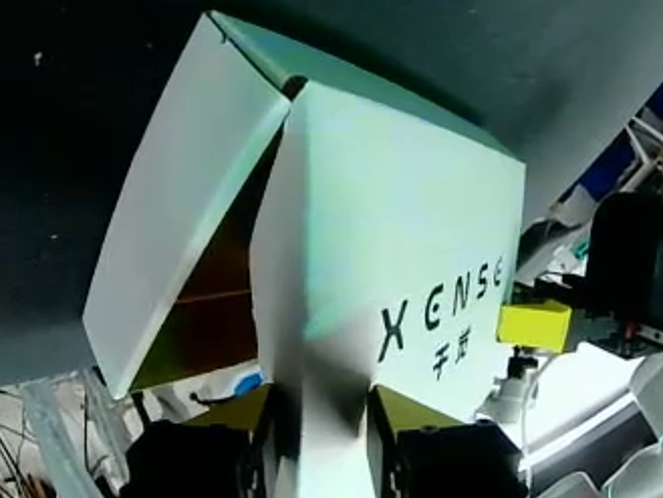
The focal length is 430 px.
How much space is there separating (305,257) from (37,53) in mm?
81

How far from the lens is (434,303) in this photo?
0.149 m

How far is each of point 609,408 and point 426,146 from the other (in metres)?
5.282

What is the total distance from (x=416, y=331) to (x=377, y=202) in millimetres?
55

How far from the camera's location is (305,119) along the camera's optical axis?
0.083 m

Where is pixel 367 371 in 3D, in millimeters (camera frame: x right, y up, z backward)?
(11, -37, -123)

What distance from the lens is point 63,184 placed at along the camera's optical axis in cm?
11.0

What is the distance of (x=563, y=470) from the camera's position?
4.094 m

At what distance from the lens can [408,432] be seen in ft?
0.284

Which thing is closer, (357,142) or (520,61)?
(357,142)

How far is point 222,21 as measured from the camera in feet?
0.300

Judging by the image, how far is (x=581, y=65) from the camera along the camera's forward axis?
0.868ft

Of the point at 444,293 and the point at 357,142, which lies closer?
the point at 357,142

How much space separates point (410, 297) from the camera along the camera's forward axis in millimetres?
134

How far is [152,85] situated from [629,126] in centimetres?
464.0

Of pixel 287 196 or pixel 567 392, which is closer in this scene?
pixel 287 196

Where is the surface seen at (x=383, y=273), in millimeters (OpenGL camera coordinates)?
(15, -7, -118)

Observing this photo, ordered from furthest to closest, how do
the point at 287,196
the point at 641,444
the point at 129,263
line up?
the point at 641,444 > the point at 129,263 > the point at 287,196

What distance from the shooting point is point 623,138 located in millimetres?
3443

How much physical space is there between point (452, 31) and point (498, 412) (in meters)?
1.514

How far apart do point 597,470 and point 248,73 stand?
18.126 feet

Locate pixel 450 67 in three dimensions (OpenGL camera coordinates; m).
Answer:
(0.055, 0.083, -0.177)

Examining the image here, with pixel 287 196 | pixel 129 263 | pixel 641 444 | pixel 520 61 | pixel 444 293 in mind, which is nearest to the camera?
pixel 287 196
